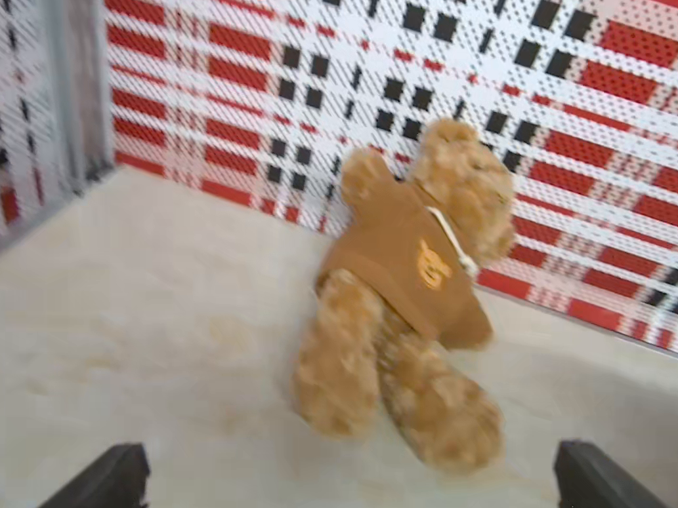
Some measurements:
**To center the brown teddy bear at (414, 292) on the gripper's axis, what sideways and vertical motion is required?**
5.8 cm to the right, then 12.4 cm down

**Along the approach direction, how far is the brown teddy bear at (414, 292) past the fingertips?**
approx. 23.0 cm

